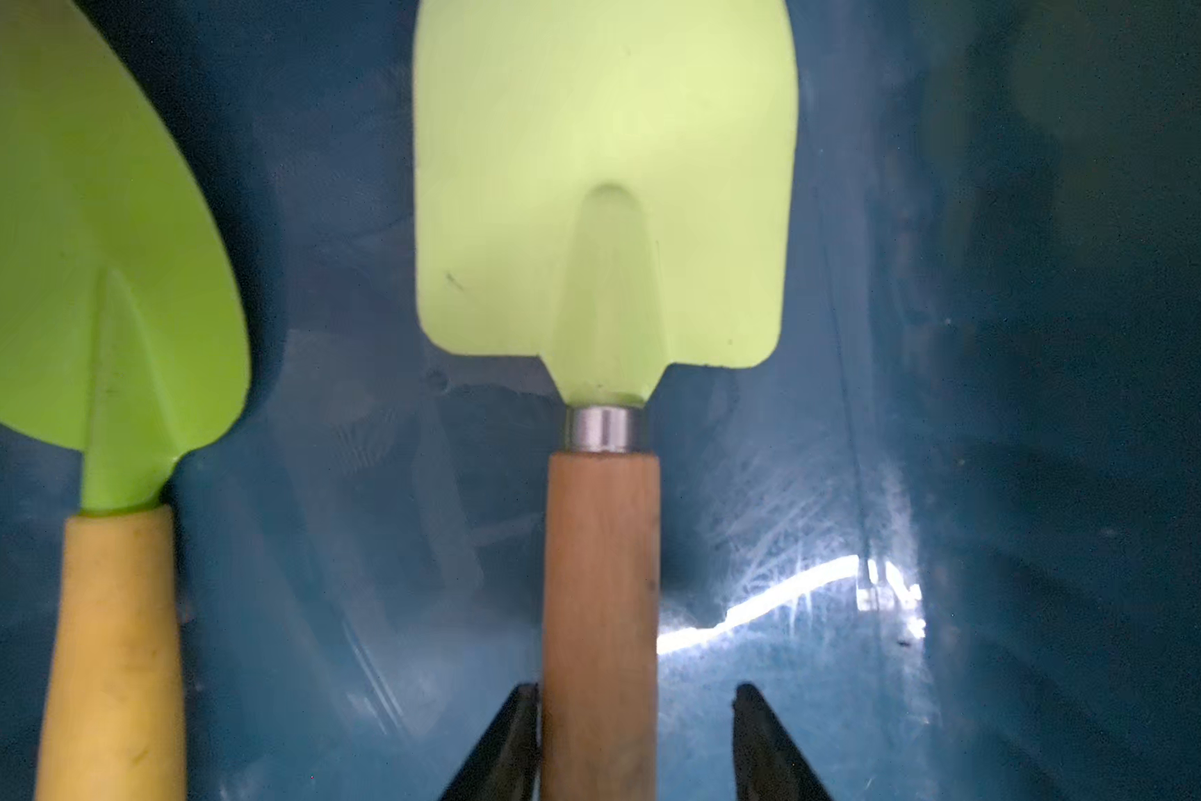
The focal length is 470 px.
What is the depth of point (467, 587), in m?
0.121
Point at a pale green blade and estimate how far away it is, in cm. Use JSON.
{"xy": [124, 369], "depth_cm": 10.1}
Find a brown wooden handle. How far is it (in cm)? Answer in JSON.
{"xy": [601, 575], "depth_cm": 8.5}
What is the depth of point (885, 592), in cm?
11.4
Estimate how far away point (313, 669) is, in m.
0.129
